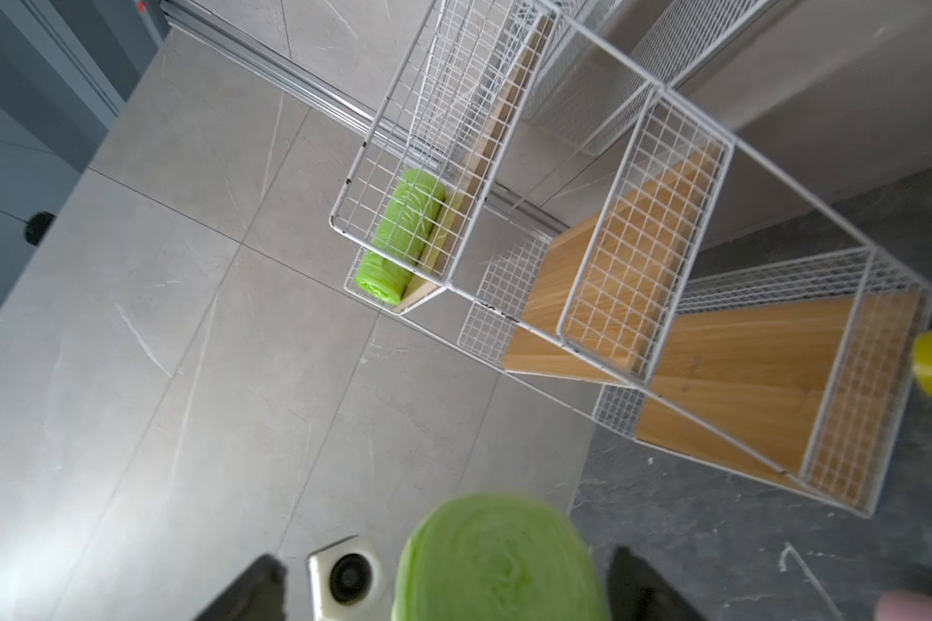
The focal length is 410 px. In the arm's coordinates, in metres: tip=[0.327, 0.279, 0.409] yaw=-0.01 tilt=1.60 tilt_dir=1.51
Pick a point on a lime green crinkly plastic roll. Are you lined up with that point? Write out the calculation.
Lime green crinkly plastic roll: at (499, 615)
Spot straight below the gripper: (458, 573)
Error right in the image ~ 0.006 m
Error up in the image ~ -0.011 m
Image right, in the arm's axes = (cos(yaw), sin(yaw)) = (cos(-0.01), sin(-0.01)) = (1.000, -0.010)
Image up, in the arm's axes = (-sin(yaw), cos(yaw)) = (0.010, 1.000)
Move = error right * image right + error up * image up = 0.006 * (1.000, -0.010) + (-0.011) * (0.010, 1.000) = (0.006, -0.011) m
Goal = tip + move = (0.327, 0.279) + (0.006, -0.011) = (0.333, 0.268) m
Distance to move = sqrt(0.006**2 + (-0.011)**2) = 0.013 m
Lined up (within 0.02 m)? 0.013 < 0.02, so yes
